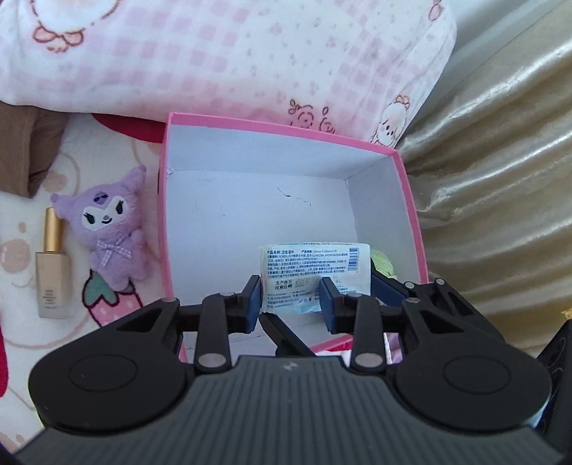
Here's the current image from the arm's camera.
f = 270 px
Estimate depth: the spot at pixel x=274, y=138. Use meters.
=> 0.257 m
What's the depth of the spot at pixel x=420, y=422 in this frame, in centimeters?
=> 3.8 cm
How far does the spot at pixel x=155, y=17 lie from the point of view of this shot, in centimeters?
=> 15.4 cm
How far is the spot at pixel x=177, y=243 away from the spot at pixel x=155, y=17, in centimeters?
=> 22.5 cm
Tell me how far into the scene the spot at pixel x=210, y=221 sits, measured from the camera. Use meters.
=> 0.292 m
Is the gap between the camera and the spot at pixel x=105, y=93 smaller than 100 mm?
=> no
